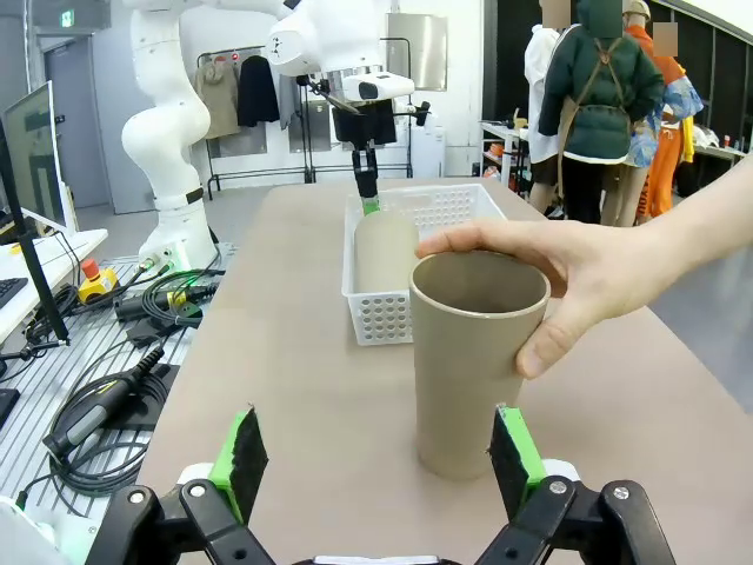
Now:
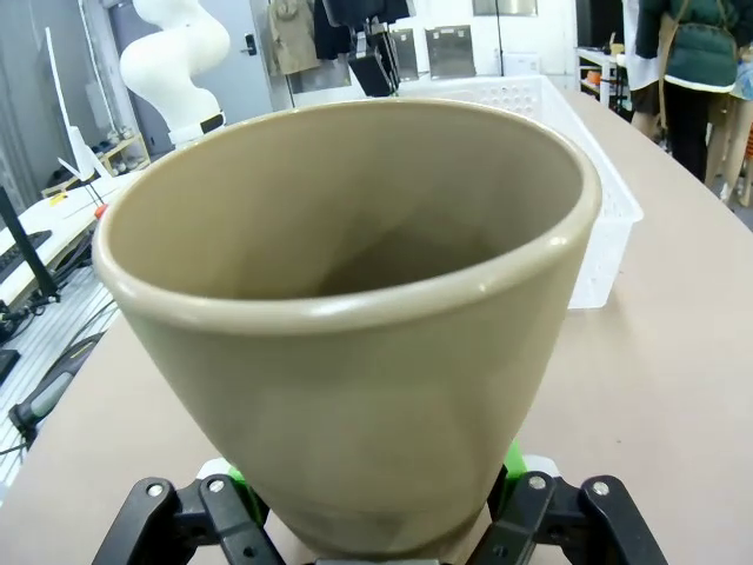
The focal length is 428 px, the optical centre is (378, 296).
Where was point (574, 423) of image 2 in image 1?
[522, 389]
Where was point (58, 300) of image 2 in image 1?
[68, 344]
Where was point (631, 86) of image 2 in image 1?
[532, 159]
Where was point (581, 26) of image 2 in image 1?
[486, 100]
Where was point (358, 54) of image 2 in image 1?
[362, 168]
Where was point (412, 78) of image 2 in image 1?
[323, 147]
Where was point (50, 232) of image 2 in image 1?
[26, 279]
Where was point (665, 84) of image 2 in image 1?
[563, 158]
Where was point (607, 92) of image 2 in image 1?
[508, 163]
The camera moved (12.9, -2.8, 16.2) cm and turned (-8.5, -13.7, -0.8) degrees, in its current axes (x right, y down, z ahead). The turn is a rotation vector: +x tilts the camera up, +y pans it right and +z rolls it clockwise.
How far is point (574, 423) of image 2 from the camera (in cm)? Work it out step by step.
Match in image 1: (522, 389)
Lens distortion: too large to triangulate
Depth: about 19.4 cm
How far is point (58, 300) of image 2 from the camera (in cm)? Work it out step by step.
Match in image 1: (68, 344)
Lens distortion: too large to triangulate
Depth: about 53.1 cm
